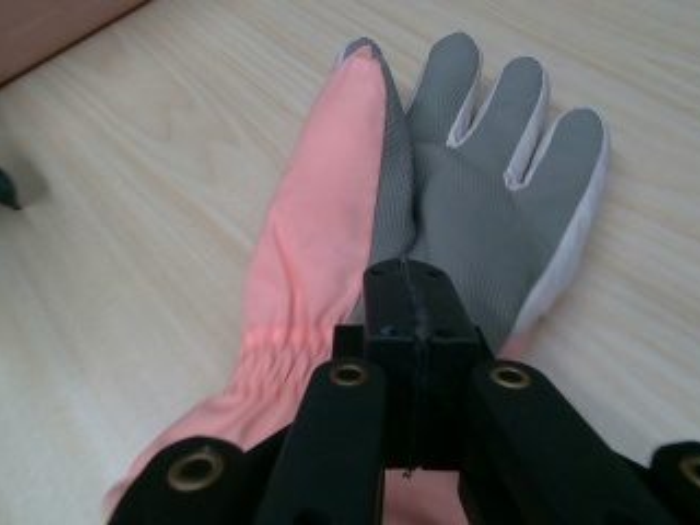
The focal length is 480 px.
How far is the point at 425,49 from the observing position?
0.24 metres

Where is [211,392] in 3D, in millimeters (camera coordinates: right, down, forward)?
(-50, 47, 173)

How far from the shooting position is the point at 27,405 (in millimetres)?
181

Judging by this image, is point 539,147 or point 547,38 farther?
point 547,38

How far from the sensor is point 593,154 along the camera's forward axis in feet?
0.57

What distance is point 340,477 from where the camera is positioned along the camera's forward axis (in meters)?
0.05

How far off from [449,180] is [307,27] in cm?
14.5

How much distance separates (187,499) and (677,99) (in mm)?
241

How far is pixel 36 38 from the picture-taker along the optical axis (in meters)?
0.26

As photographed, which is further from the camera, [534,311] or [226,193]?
[226,193]

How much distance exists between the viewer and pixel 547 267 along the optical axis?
158 mm

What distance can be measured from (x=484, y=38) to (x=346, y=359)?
0.22 m

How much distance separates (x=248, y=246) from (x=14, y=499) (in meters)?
0.12

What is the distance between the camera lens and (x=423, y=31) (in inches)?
9.72

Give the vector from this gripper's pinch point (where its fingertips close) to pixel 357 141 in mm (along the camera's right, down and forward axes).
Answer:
(-7, -50, 57)

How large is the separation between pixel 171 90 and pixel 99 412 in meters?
0.17

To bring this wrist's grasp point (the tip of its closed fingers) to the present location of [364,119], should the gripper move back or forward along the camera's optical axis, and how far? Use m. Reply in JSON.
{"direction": "forward", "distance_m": 0.058}

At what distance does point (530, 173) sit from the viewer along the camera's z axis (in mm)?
182

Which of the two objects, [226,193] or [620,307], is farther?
[226,193]

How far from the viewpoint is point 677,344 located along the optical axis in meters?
0.16

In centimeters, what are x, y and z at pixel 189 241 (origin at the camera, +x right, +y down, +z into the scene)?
(-6.9, -0.9, 20.5)

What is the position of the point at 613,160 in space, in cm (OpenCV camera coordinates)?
(10.9, -4.2, 19.5)

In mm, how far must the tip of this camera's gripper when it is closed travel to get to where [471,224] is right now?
66

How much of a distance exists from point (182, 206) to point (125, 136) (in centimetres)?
6.2

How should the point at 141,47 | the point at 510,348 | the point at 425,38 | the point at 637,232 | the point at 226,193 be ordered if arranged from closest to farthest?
the point at 510,348 < the point at 637,232 < the point at 226,193 < the point at 425,38 < the point at 141,47

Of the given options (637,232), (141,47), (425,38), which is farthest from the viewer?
(141,47)

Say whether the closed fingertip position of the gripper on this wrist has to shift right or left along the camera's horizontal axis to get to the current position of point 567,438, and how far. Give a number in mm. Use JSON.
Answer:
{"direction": "right", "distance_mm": 17}
